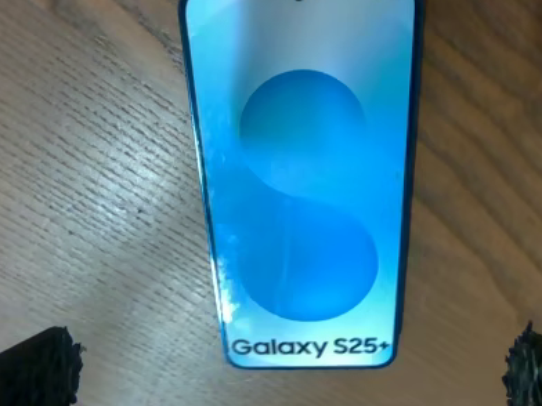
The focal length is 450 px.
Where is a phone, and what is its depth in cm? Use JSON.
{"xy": [303, 44], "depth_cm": 14.2}
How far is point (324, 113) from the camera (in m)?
0.151
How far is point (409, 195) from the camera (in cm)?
16.5
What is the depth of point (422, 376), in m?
0.211
